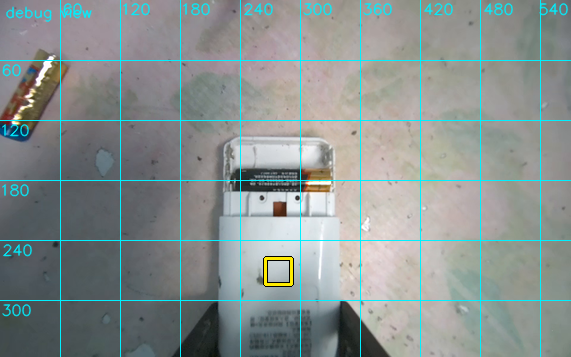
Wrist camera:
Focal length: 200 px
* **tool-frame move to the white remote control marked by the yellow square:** 0.1 cm to the right / 2.3 cm up / 0.0 cm forward
